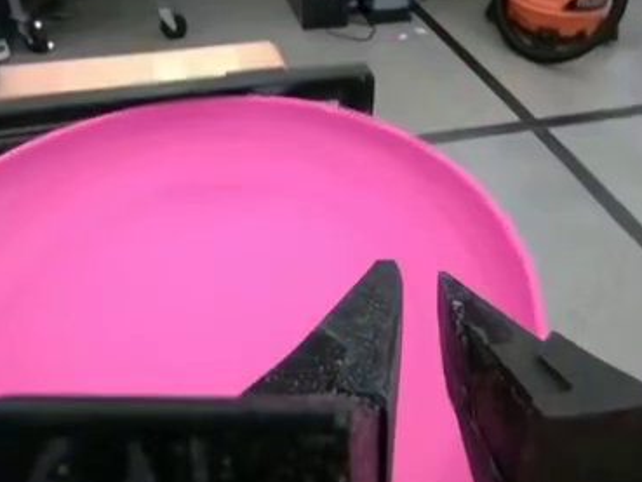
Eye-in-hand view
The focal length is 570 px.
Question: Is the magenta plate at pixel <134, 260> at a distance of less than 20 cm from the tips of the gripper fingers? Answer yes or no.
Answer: yes

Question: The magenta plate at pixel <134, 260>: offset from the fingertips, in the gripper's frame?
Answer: left: 8.9 cm, down: 4.0 cm, forward: 8.2 cm

